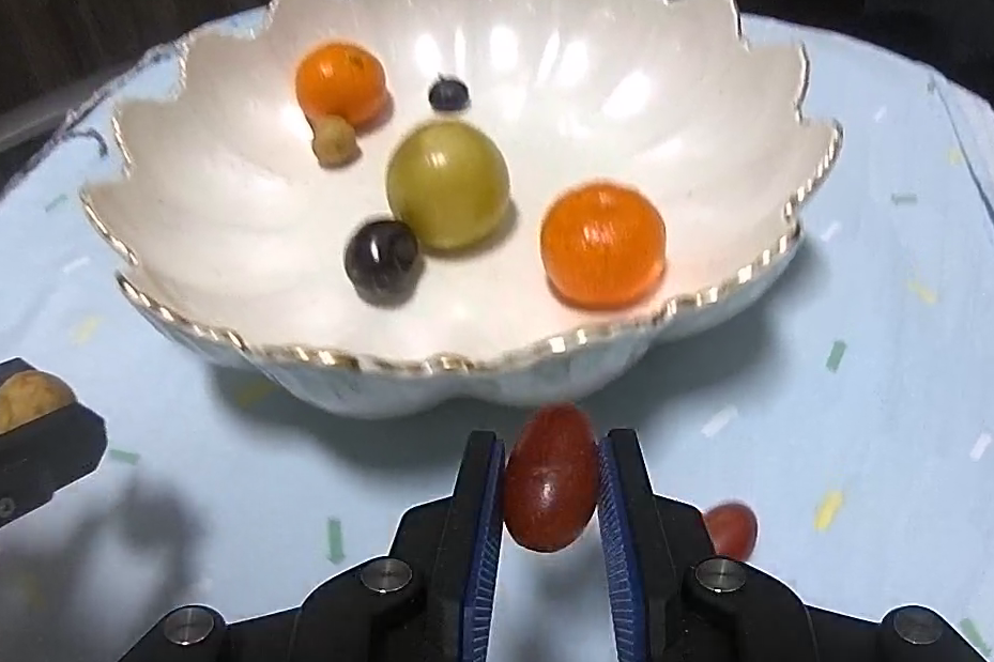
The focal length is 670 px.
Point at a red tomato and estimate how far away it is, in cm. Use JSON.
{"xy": [549, 473], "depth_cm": 11.2}
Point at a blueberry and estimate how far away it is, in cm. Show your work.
Pixel: (382, 256)
Opposite edges: (383, 218), (383, 305)
Apparent span = 305 - 218 = 87 px
Real span ≈ 3.1 cm
Distance from the camera = focal length * real span / apparent span = 670 * 3.1 / 87 = 23.9 cm
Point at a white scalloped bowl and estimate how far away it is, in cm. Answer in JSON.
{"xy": [591, 77], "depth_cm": 32.2}
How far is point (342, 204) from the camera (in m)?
0.28
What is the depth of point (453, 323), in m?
0.23
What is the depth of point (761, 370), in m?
0.22
